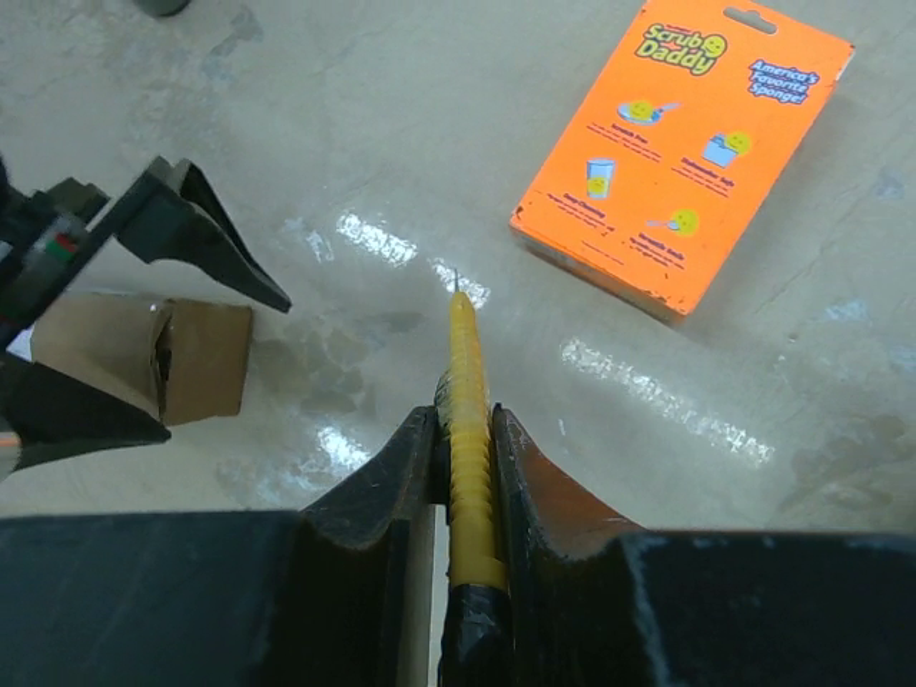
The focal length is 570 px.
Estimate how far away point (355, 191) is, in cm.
36.4
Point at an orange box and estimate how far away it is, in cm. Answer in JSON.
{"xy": [702, 106], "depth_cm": 27.8}
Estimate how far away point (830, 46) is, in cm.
26.7
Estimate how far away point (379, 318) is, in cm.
35.3
